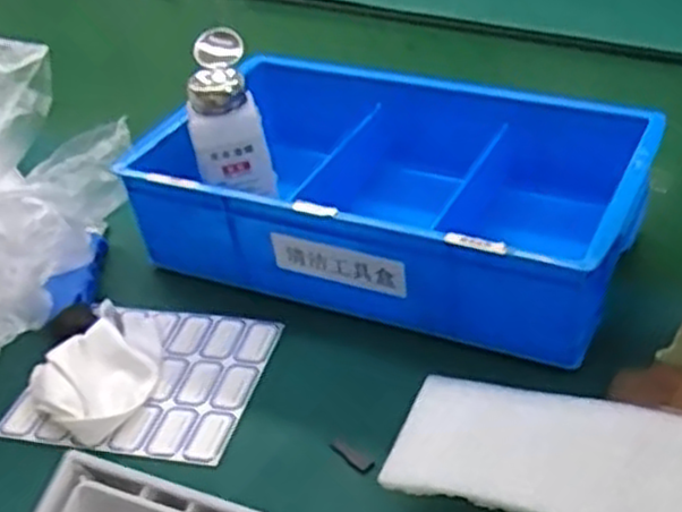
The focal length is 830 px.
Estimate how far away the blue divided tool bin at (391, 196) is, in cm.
61.2
